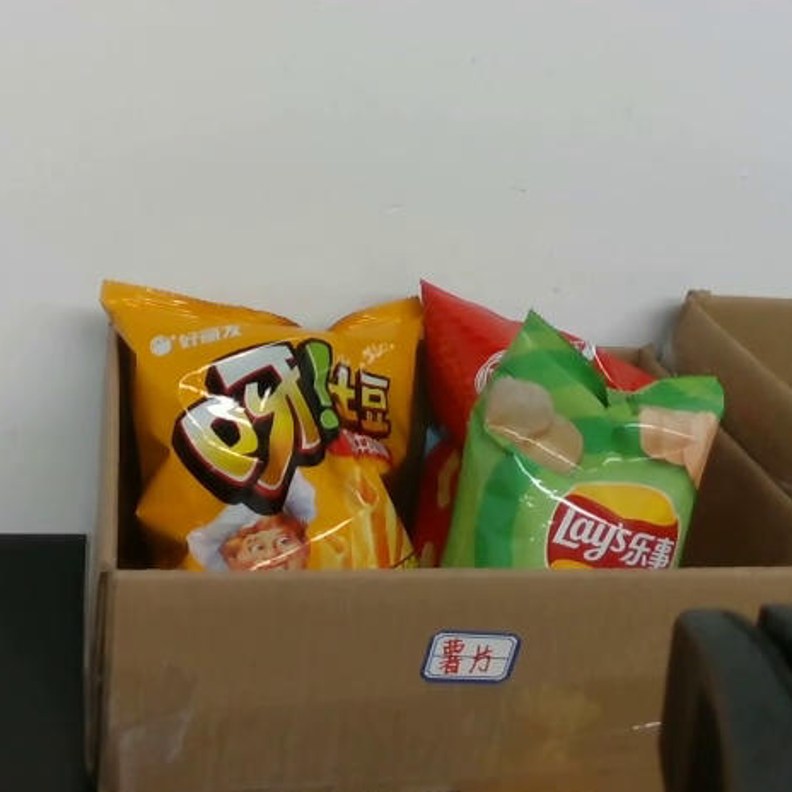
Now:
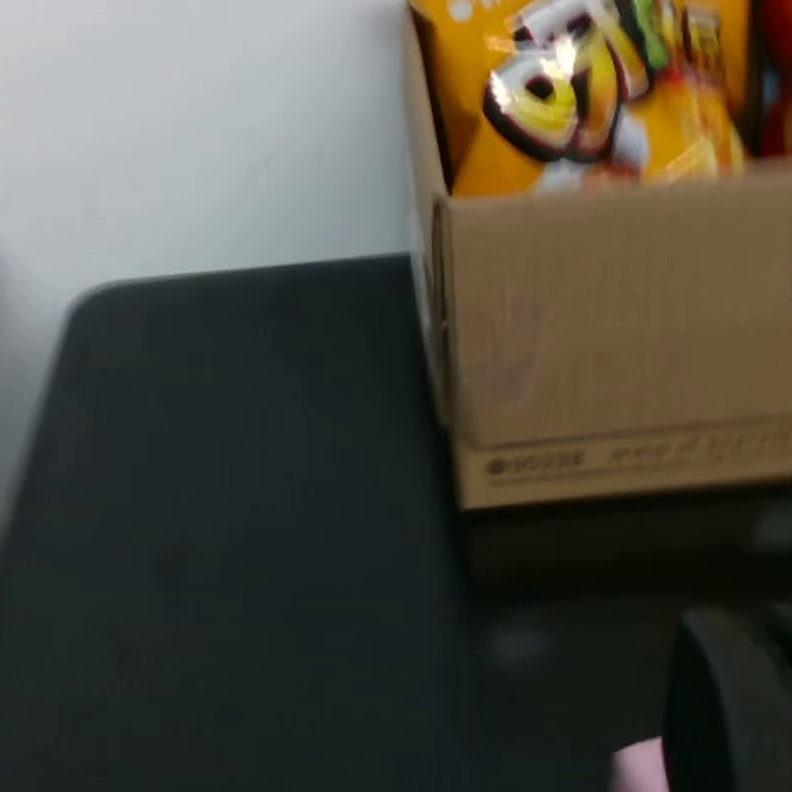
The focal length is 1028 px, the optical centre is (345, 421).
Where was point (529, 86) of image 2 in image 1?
[217, 428]
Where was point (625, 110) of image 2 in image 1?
[298, 466]
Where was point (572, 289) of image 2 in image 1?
[225, 661]
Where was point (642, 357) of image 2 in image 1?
[286, 724]
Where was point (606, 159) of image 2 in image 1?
[278, 510]
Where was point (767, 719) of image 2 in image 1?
on the gripper
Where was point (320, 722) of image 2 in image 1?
out of view
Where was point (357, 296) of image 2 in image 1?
[28, 578]
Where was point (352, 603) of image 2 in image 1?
out of view
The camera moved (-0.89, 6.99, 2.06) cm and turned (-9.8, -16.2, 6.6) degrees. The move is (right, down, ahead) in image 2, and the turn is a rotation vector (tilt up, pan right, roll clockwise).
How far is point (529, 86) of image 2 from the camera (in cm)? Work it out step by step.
In image 1: (217, 428)
Lens distortion: small
Corrected for the turn = (217, 428) rotated by (9.8, 16.2, -6.6) degrees = (501, 247)
Disparity in y = 247 - 86 = 161 px
Pixels from centre = 247 - 421 = -174 px
Depth = (focal length × move down - pixels from centre × move ahead) / disparity = (1028 × 6.99 - (-174) × 2.06) / 161 = (7185.72 - (-358.44)) / 161 = 7544.16 / 161 = 46.9 cm
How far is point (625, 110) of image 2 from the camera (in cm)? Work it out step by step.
In image 1: (298, 466)
Lens distortion: small
Corrected for the turn = (298, 466) rotated by (9.8, 16.2, -6.6) degrees = (589, 275)
Disparity in y = 275 - 110 = 165 px
Pixels from centre = 275 - 421 = -146 px
Depth = (focal length × move down - pixels from centre × move ahead) / disparity = (1028 × 6.99 - (-146) × 2.06) / 165 = (7185.72 - (-300.76)) / 165 = 7486.48 / 165 = 45.4 cm
